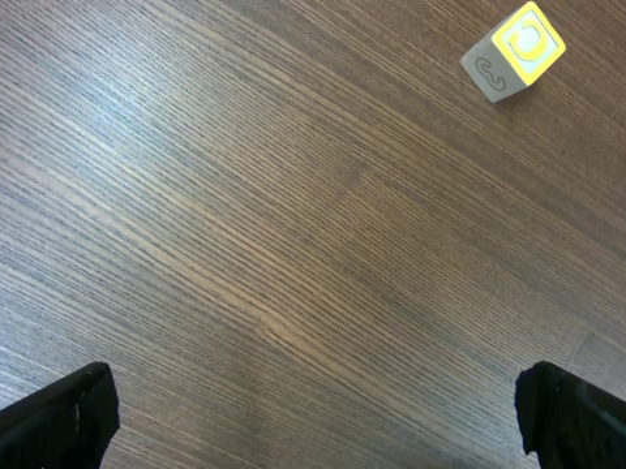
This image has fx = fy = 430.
I want the one farther from the camera, the point at (x=424, y=318) or the point at (x=618, y=426).
point at (x=424, y=318)
Report the depth value at the point at (x=292, y=203). (in inches)
8.3
Calculate the distance from the point at (x=251, y=261) to the point at (x=424, y=318). (in inches)
3.8
depth from camera for the point at (x=18, y=28)
(in inches)
7.6
